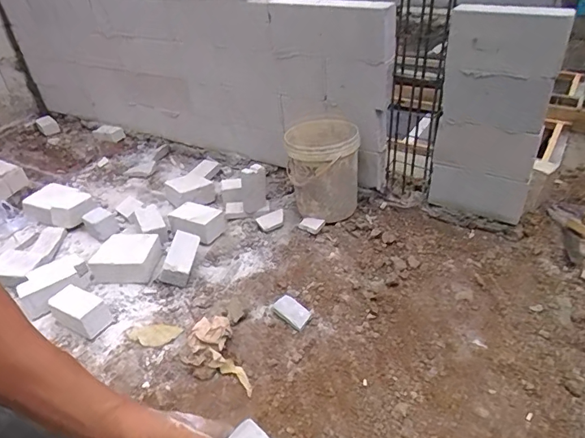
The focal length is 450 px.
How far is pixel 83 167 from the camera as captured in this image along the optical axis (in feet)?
7.63

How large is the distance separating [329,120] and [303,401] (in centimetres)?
105.8

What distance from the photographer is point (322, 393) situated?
1.25 m

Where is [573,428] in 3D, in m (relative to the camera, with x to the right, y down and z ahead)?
(0.709, 0.529, 1.144)

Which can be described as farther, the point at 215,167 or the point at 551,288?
the point at 215,167

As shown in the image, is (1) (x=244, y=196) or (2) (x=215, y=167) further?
(2) (x=215, y=167)

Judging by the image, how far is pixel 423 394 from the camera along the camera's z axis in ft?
4.04

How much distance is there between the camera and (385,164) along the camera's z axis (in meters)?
1.95

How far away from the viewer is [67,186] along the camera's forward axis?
210.7 cm

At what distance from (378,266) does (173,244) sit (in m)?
0.79

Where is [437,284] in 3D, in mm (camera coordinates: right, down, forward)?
(490, 221, 1535)

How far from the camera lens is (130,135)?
250.9 centimetres

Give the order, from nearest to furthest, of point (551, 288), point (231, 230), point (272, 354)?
1. point (272, 354)
2. point (551, 288)
3. point (231, 230)

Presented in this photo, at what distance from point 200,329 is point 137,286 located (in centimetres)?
36.0

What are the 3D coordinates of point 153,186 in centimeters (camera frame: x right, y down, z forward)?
(-66.7, -15.6, 217.1)

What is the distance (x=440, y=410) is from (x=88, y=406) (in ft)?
3.39

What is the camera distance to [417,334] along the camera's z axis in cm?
139.3

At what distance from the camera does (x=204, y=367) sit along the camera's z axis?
1334 millimetres

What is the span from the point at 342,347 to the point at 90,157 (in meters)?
1.75

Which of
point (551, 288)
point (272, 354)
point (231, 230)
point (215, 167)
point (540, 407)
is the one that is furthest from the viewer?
point (215, 167)

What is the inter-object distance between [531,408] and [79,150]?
2.37 m

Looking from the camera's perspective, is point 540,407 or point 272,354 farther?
point 272,354

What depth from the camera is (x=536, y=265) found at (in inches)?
63.18
